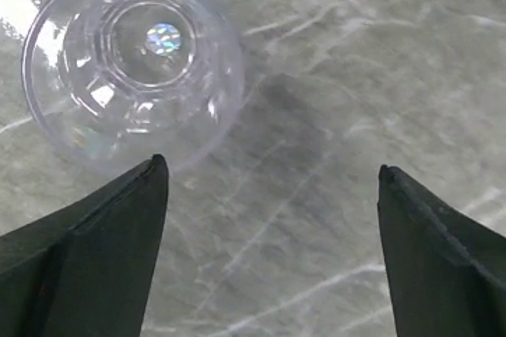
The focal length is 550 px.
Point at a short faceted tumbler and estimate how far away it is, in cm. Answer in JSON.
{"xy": [134, 77], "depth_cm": 23.0}
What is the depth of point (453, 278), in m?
0.078
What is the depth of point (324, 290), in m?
0.276
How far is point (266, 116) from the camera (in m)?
0.246
